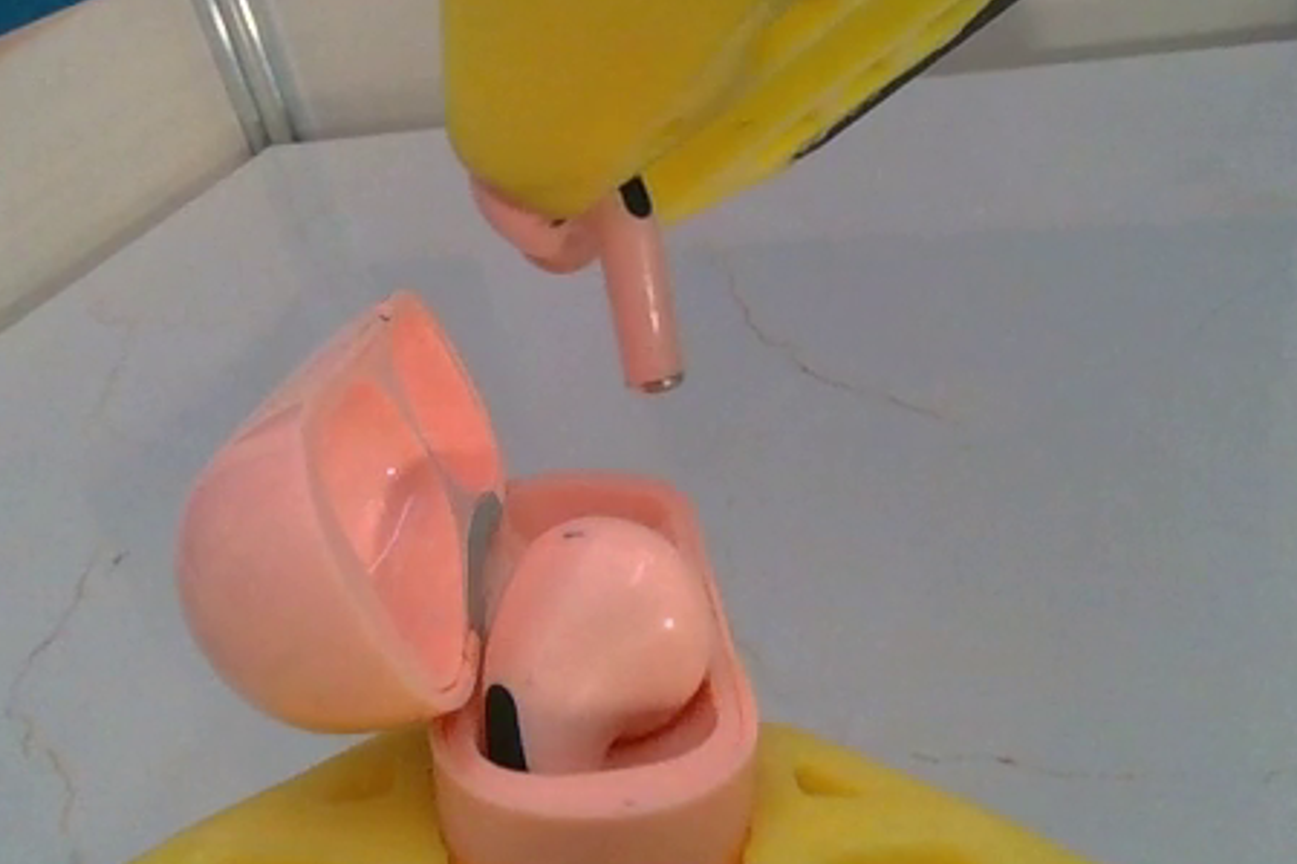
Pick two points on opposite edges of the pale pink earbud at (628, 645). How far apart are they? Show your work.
Physical span ≈ 1.4 cm
Endpoints: (486, 645), (712, 645)
Span in pixels = 712 - 486 = 226 px
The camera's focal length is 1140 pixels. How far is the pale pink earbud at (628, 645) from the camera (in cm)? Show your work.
Depth = focal length × physical span / span in pixels = 1140 × 1.4 / 226 = 7.1 cm
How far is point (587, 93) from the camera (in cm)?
9.3
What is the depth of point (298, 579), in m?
0.062
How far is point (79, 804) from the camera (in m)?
0.285
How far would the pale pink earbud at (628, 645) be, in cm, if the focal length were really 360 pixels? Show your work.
Depth = focal length × physical span / span in pixels = 360 × 1.4 / 226 = 2.2 cm
